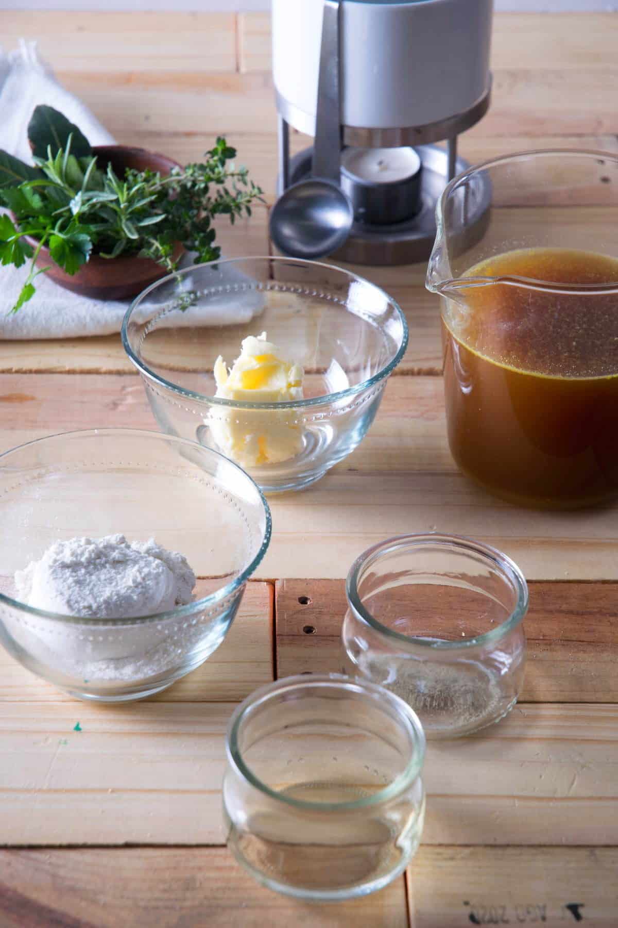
what is distance of the small empty glass jar located at (323, 787) to the camera
(Unit: inches) Roughly is fine. Number only.
22

the pat of butter broader than 3.6 in
True or false?
False.

What does the pat of butter measure lengthwise? (Unit: inches) Roughly is fine. Number only.
2

Does the small empty glass jar located at (323, 787) measure wider than 2 in across? True or false?
True.

